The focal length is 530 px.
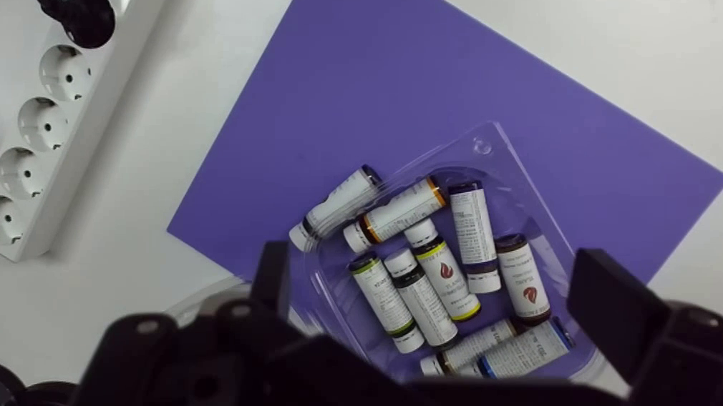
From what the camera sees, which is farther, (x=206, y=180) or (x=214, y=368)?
(x=206, y=180)

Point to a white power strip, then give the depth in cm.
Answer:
[81,109], 36.8 cm

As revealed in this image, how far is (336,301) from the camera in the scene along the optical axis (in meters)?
0.41

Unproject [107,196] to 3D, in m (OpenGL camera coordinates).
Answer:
(-0.207, 0.005, -0.417)

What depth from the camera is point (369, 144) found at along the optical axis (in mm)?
391

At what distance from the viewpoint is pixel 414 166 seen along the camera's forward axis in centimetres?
39.0

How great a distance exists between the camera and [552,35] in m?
0.37

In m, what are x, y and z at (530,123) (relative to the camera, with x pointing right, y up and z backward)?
(0.119, 0.057, -0.379)

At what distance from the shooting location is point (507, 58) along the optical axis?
372 mm

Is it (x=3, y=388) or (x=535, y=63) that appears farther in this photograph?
(x=3, y=388)

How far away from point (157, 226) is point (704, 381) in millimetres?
396

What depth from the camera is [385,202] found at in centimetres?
38.8

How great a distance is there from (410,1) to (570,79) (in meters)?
0.12

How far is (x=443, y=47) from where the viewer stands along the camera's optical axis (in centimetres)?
37.5

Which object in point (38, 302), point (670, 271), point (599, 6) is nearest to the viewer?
point (599, 6)

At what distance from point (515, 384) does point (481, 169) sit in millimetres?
300

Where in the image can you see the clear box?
[522, 174]

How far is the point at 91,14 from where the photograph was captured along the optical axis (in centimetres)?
34.5

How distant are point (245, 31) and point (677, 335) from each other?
1.146ft
